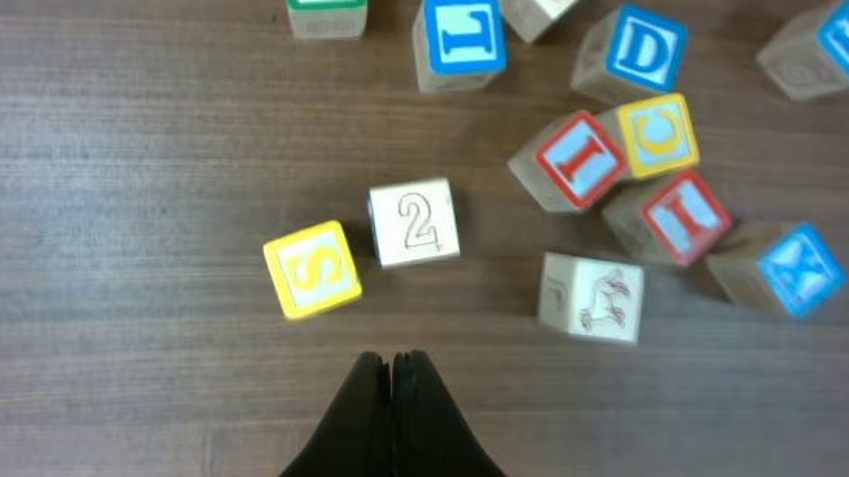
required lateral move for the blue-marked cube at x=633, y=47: right
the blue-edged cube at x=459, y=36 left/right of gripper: right
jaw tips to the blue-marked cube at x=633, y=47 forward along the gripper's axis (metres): 0.14
